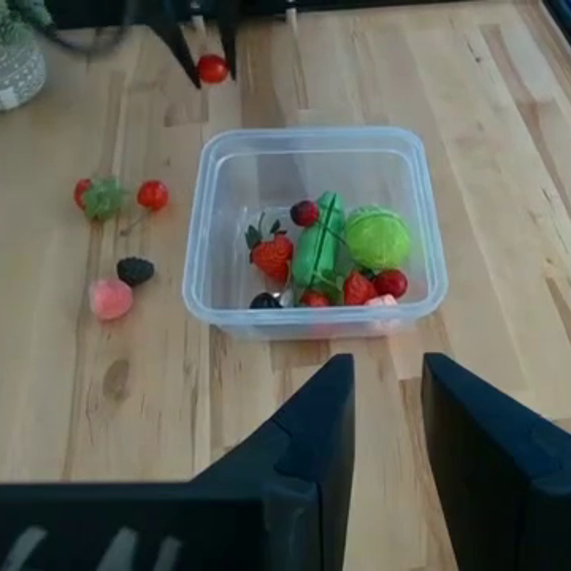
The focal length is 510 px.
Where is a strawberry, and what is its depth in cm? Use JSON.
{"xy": [270, 254], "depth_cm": 38.8}
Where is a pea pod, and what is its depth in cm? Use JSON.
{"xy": [313, 267], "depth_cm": 37.6}
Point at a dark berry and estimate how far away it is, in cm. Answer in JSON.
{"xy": [134, 267], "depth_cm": 39.0}
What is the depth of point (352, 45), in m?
0.578
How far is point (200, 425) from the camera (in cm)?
34.6
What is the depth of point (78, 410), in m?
0.350
